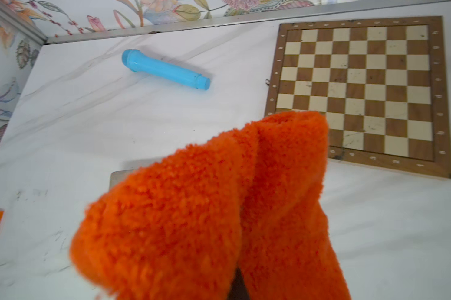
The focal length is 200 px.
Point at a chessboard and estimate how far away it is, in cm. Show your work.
Position in the image: (362, 71)
Endpoints: (354, 20), (359, 163)
Span in pixels = sqrt((359 - 354)**2 + (163 - 20)**2) = 143 px
Physical span ~ 23.8 cm
Distance = focal length * physical span / span in pixels = 200 * 23.8 / 143 = 33.3 cm
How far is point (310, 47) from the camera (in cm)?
36.9
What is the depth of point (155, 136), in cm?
44.0
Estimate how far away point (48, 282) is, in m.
0.419
